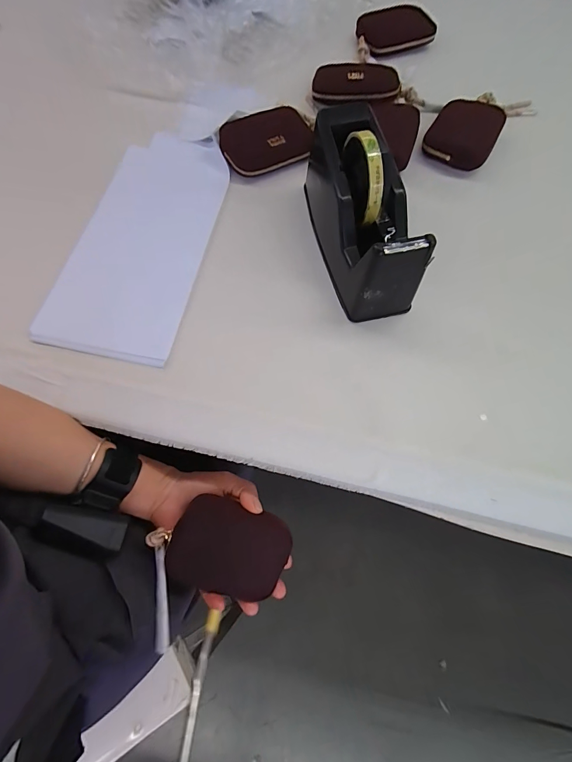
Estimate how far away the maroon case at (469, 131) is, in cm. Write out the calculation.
Edge pixels: (477, 100), (447, 165)
True size ~ 9.3 cm
Size in the image = sqrt((477 - 447)**2 + (165 - 100)**2) = 72 px
Focal length ~ 340 px
Depth = focal length * true size / size in the image = 340 * 9.3 / 72 = 43.9 cm
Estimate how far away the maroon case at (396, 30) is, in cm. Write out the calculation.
Edge pixels: (356, 38), (435, 21)
True size ~ 12.5 cm
Size in the image = sqrt((435 - 356)**2 + (38 - 21)**2) = 81 px
Depth = focal length * true size / size in the image = 340 * 12.5 / 81 = 52.5 cm
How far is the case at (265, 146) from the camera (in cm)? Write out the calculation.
Edge pixels: (221, 153), (312, 127)
True size ~ 12.3 cm
Size in the image = sqrt((312 - 221)**2 + (153 - 127)**2) = 95 px
Depth = focal length * true size / size in the image = 340 * 12.3 / 95 = 44.0 cm
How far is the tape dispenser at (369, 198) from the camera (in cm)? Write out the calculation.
Edge pixels: (326, 107), (405, 313)
True size ~ 22.9 cm
Size in the image = sqrt((405 - 326)**2 + (313 - 107)**2) = 221 px
Depth = focal length * true size / size in the image = 340 * 22.9 / 221 = 35.2 cm
